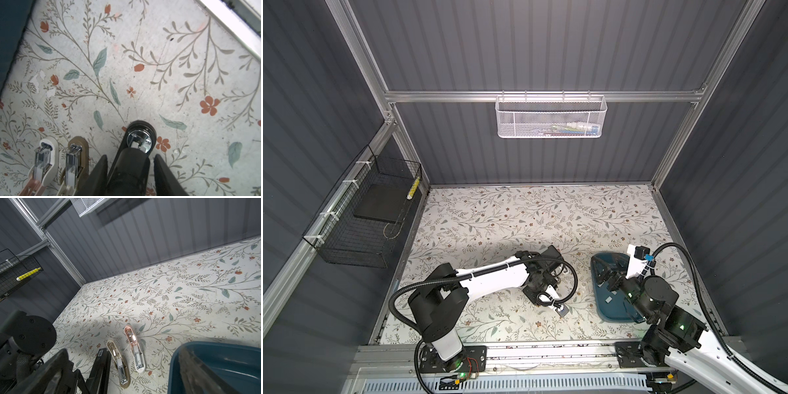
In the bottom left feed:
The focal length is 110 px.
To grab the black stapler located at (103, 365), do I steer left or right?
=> Left.
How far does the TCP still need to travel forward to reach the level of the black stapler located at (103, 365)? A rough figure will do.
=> 13cm.
